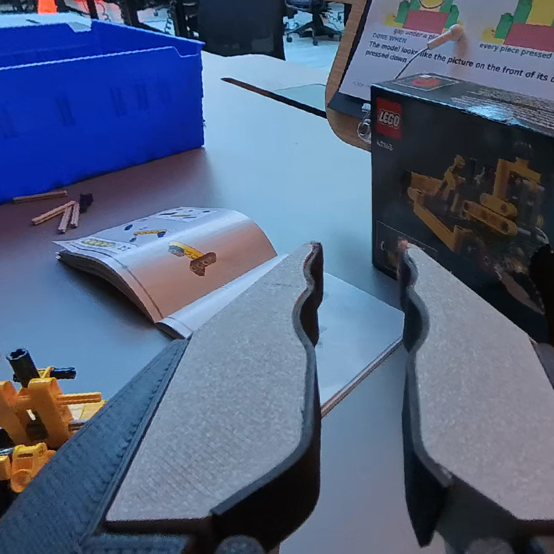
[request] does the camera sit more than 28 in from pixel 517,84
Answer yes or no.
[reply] no
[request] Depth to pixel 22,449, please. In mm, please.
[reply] From the viewpoint of this photo, pixel 22,449 is 183 mm away.
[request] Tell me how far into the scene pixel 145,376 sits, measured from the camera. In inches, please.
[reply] The estimated depth of pixel 145,376 from the camera is 3.6 in.
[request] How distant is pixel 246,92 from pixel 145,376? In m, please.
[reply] Measured point to point, pixel 145,376 and pixel 246,92 are 0.724 m apart.
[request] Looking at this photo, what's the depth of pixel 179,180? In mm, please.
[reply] Pixel 179,180 is at a depth of 479 mm.
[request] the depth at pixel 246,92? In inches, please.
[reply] Relative to the camera, pixel 246,92 sits at a depth of 29.6 in.
